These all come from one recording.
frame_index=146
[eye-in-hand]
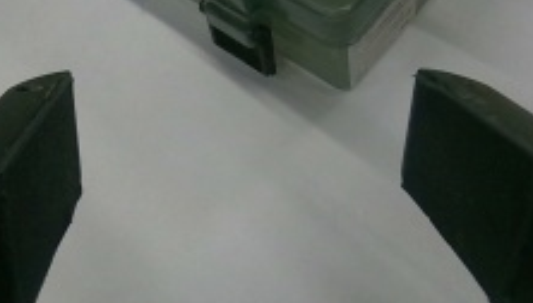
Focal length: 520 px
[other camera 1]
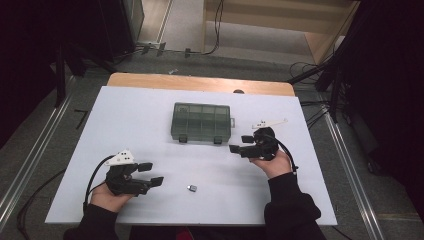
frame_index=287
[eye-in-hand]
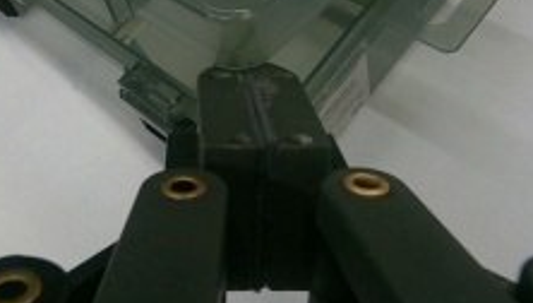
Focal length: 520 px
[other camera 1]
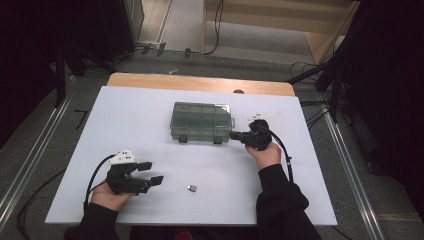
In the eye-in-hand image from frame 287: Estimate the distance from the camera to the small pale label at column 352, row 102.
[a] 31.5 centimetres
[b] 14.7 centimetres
[b] 14.7 centimetres
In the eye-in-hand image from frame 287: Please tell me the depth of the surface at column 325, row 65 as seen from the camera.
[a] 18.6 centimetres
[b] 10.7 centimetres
[b] 10.7 centimetres
